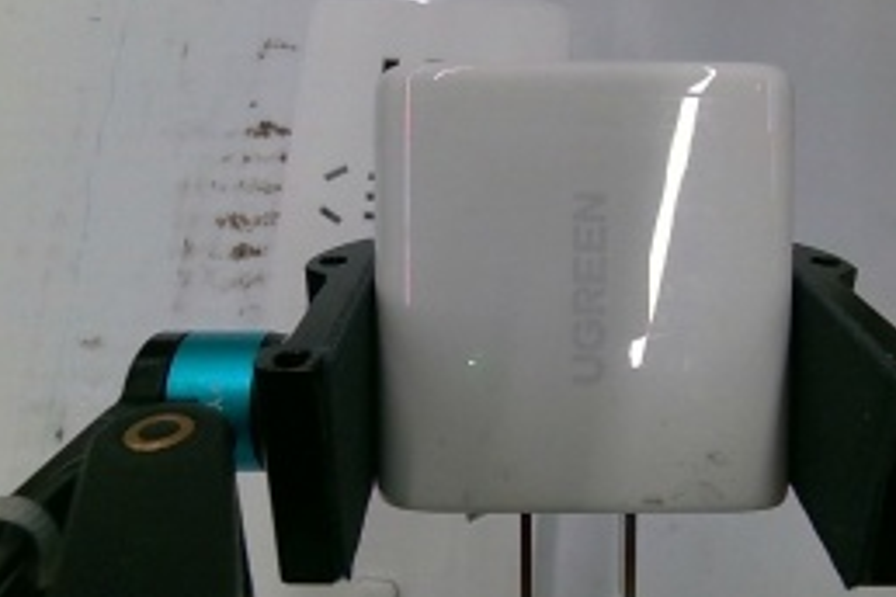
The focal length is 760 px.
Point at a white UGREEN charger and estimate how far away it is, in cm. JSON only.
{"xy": [581, 182], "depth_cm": 8.8}
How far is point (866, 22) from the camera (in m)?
0.269
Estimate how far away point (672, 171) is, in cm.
8.8
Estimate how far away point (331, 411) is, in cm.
7.6
